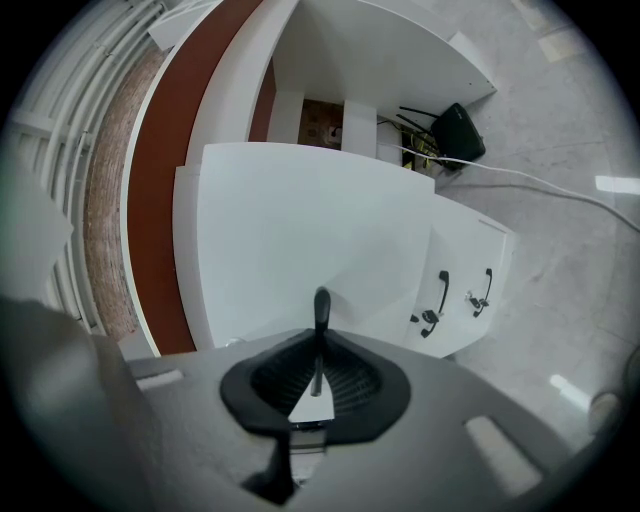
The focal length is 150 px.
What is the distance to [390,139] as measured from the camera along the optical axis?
24.94 inches

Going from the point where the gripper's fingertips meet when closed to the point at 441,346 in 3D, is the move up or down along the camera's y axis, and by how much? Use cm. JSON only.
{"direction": "down", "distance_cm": 15.0}

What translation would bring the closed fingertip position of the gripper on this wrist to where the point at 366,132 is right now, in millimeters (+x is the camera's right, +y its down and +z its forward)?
(205, -579, 426)

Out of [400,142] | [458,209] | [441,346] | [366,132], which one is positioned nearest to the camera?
[458,209]

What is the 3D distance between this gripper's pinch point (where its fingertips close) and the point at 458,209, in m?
0.264

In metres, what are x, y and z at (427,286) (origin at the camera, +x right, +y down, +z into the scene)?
(0.160, 0.047, 0.197)

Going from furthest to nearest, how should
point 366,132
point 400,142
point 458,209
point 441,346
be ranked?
point 400,142
point 366,132
point 441,346
point 458,209

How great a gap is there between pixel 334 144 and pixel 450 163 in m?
0.533

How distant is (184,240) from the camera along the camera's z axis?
0.138m

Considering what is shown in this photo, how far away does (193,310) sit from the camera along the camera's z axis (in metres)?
0.155

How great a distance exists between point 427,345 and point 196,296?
399 mm

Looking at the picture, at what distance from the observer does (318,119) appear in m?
0.620

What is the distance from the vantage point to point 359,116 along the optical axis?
512 mm

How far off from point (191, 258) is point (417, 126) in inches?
34.84

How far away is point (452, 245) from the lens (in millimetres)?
192

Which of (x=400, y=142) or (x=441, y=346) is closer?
(x=441, y=346)

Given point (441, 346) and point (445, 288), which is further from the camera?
point (441, 346)

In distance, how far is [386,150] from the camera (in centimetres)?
64.5

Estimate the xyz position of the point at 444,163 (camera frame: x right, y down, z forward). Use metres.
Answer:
(0.499, -0.368, 0.453)

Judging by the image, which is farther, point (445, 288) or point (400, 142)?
point (400, 142)

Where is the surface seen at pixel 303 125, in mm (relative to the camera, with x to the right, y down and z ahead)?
(-84, -647, 620)

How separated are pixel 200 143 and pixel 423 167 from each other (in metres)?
0.857

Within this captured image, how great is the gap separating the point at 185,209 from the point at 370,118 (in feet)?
2.530

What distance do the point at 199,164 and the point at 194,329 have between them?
8.26 inches

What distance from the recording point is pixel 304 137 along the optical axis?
637mm

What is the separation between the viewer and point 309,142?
2.120 ft
